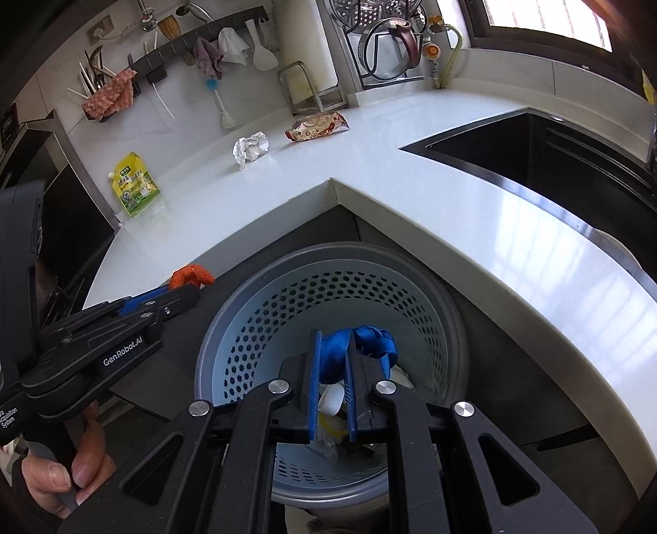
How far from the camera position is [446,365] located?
185 mm

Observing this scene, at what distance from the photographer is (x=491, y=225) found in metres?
0.15

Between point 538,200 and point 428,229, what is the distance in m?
0.11

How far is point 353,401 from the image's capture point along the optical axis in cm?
7.5

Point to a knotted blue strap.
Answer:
(361, 343)

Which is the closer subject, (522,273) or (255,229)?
(522,273)

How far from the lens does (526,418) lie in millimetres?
154

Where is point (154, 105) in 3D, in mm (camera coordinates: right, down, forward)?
(-520, -517, 473)

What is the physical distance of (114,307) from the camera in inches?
5.39

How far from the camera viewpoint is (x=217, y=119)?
1.984 feet

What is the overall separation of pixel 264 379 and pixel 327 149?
0.35 metres

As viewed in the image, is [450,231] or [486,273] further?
[450,231]

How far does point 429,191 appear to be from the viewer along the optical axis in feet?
0.65

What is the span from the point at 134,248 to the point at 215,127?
1.580ft

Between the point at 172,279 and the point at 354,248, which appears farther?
the point at 354,248

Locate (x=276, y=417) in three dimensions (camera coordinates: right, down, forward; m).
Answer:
(-0.016, 0.042, 0.068)

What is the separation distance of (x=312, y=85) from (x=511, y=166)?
0.48 meters

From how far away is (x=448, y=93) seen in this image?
0.48m
